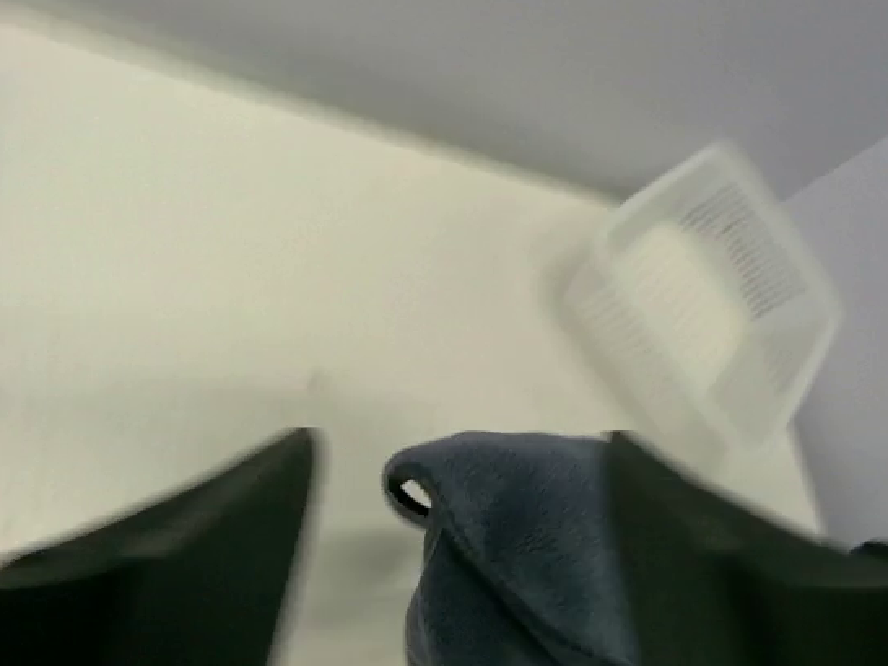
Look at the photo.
Prompt: How far would my fingertips travel in a straight line to get to the blue towel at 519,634 (cm)? Just the number.
Response: 5.7

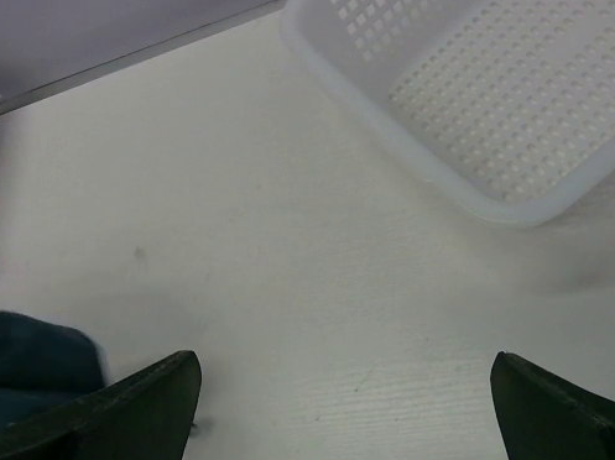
Prompt: How far would my fingertips travel in a straight line to get to the basket at 514,100 (cm)? Just the number.
Response: 31.2

